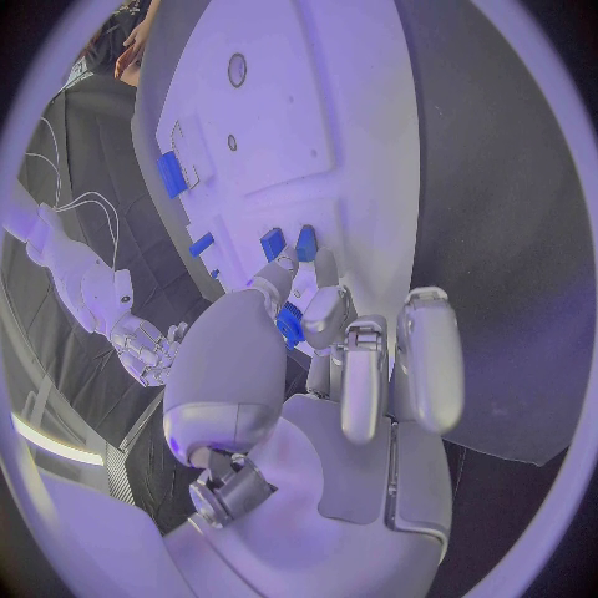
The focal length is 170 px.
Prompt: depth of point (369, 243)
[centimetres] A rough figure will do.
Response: 11cm.

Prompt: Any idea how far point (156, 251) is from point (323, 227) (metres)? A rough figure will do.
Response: 1.40m.

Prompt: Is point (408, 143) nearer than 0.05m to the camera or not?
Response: No.

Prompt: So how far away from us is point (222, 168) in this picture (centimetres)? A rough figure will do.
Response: 15cm.

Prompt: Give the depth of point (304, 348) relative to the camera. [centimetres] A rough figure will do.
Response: 29cm.

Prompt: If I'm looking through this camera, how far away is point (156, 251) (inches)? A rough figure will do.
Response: 38in.

